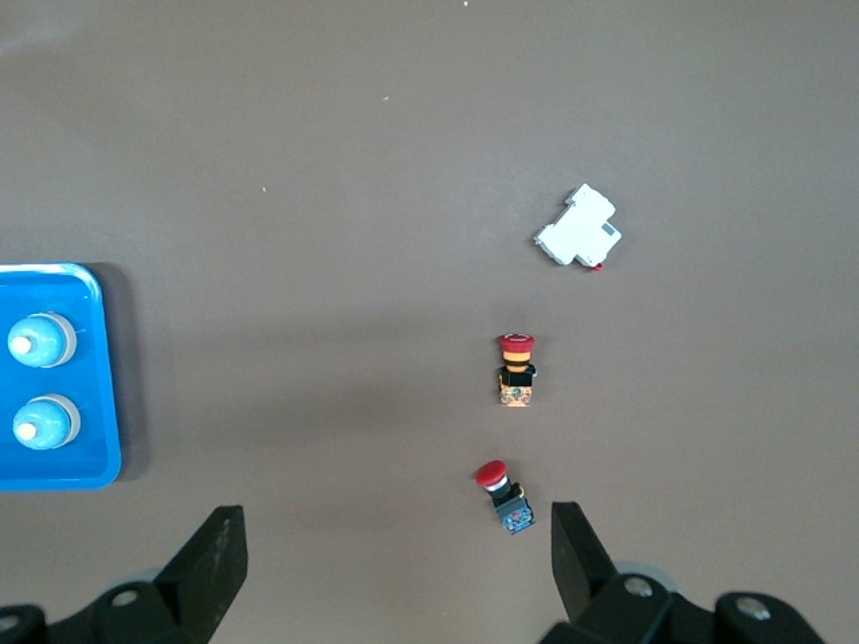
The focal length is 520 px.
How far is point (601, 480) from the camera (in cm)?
61.2
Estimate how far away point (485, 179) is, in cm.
56.9
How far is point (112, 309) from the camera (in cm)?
60.2
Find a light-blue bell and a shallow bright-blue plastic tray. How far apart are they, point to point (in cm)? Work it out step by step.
Light-blue bell: at (43, 341), depth ≈ 57.0 cm
Shallow bright-blue plastic tray: at (87, 463), depth ≈ 62.3 cm
Offset in the image plane ≈ 15.0 cm
Depth offset = 62.3 − 57.0 = 5.3 cm
Distance = √(offset in the image plane² + depth offset²) = √(15.0² + 5.3²) = 15.9 cm
